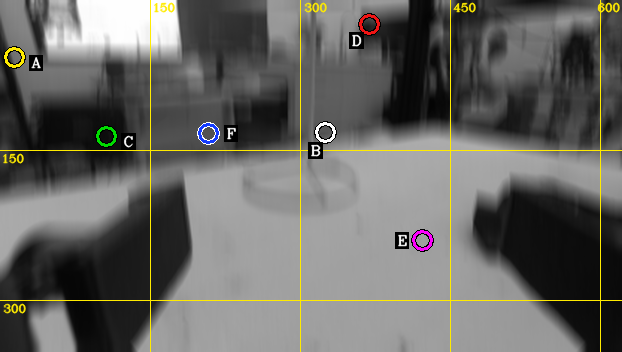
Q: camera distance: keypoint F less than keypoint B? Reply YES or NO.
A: YES
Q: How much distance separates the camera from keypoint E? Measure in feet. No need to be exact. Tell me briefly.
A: Along the camera's viewing axis, keypoint E is 1 foot out.
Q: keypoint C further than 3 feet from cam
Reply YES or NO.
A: YES
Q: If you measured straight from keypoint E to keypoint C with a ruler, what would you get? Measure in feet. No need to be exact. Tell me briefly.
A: A string stretched from keypoint E to keypoint C would measure 9 feet.
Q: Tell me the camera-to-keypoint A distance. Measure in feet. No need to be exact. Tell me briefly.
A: The range from the camera to keypoint A is 7 feet.
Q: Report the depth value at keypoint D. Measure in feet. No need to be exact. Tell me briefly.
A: From the viewpoint of this photo, keypoint D is 11 feet away.
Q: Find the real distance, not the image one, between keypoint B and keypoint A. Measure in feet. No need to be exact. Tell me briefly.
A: Measured point to point, keypoint B and keypoint A are 8 feet apart.
